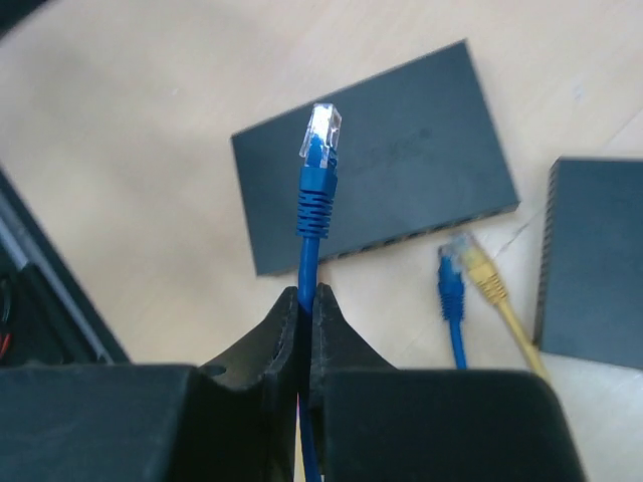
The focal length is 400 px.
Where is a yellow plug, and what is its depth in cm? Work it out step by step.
Pixel: (476, 261)
Opposite edges: (460, 234), (548, 381)
Size in pixels = √((548 - 460)² + (381 - 234)²) = 171 px
Physical size ≈ 9.1 cm
Depth = focal length · physical size / size in pixels = 400 · 9.1 / 171 = 21.3 cm
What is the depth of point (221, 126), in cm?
30.5
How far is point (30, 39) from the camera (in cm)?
40.2
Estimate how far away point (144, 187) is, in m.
0.325
